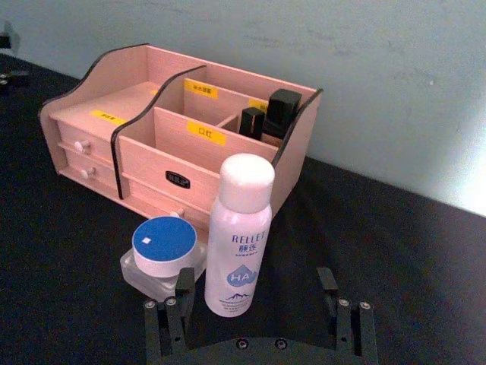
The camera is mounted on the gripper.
Estimate how far the facial cleanser @ [239, 236] lies from the watermelon frost @ [165, 252] in the physical scene. In cm, please. Tell me briefly. 7.7 centimeters or so.
Before I do anything, I need to know how wide the facial cleanser is. In cm, please. Tell me briefly. Maybe 4.1 centimeters.
Is the facial cleanser nearer to the camera than the watermelon frost, or the other way round? Tell me briefly. The facial cleanser is closer to the camera.
